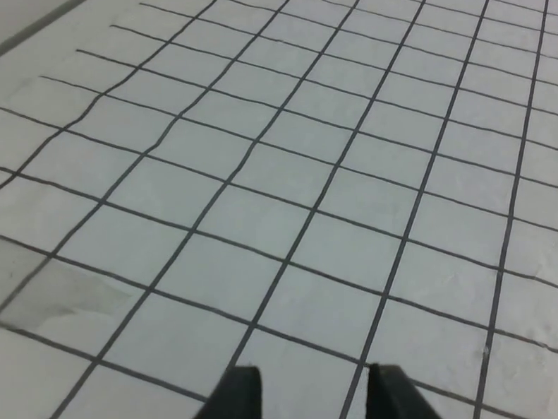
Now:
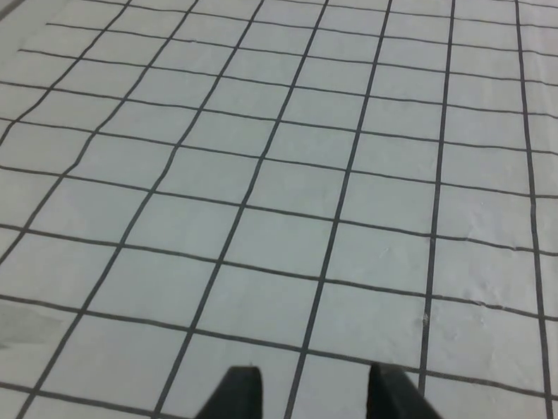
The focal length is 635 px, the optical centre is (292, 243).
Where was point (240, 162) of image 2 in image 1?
[315, 166]
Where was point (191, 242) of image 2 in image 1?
[260, 237]
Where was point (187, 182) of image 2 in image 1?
[262, 179]
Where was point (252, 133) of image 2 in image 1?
[330, 140]
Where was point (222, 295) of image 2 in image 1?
[286, 295]
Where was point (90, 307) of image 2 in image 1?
[158, 286]
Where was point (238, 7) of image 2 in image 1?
[326, 13]
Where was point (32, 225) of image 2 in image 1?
[110, 198]
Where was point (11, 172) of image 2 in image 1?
[94, 143]
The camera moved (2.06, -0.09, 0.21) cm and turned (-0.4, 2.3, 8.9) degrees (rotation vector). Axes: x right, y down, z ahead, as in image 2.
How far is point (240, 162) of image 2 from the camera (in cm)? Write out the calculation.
In image 1: (315, 166)
Lens distortion: small
Corrected for the turn = (315, 166) rotated by (0.4, -2.3, -8.9) degrees = (277, 161)
Disparity in x = 277 - 240 = 37 px
Pixels from centre = 277 - 292 = -15 px
Depth = (focal length * move right - pixels from centre * move ahead) / disparity = (635 * 2.06 - (-15) * 0.21) / 37 = (1308.1 - (-3.15)) / 37 = 1311.25 / 37 = 35.4 cm
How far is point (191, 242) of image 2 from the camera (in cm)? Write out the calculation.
In image 1: (260, 237)
Lens distortion: small
Corrected for the turn = (260, 237) rotated by (0.4, -2.3, -8.9) degrees = (234, 240)
Disparity in x = 234 - 191 = 43 px
Pixels from centre = 234 - 292 = -58 px
Depth = (focal length * move right - pixels from centre * move ahead) / disparity = (635 * 2.06 - (-58) * 0.21) / 43 = (1308.1 - (-12.18)) / 43 = 1320.28 / 43 = 30.7 cm
